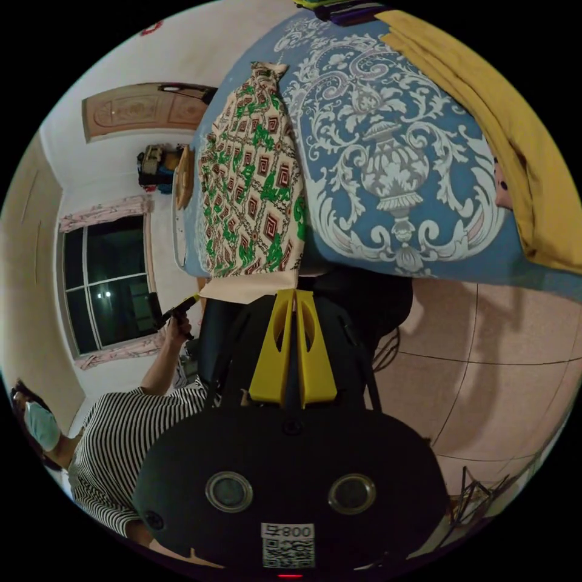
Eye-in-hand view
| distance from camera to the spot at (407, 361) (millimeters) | 712 |
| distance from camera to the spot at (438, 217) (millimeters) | 119 |
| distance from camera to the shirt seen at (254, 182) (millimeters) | 345 |
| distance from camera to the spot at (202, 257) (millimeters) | 861 |
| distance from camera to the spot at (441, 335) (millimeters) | 574 |
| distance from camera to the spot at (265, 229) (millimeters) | 336 |
